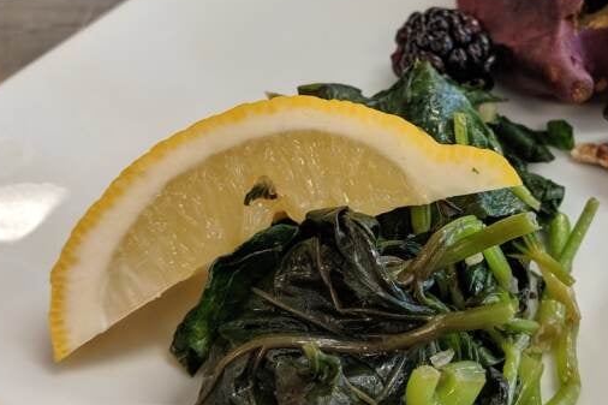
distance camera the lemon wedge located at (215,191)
23.4 centimetres, roughly.
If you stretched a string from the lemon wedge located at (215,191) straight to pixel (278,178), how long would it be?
About 1.0 centimetres, straight-line.
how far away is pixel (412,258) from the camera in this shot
About 23.0 centimetres from the camera.
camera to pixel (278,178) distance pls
About 23.5 centimetres.
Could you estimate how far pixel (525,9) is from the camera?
The depth is 29.9 centimetres.
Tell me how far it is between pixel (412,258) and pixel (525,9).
My estimate is 8.6 centimetres.
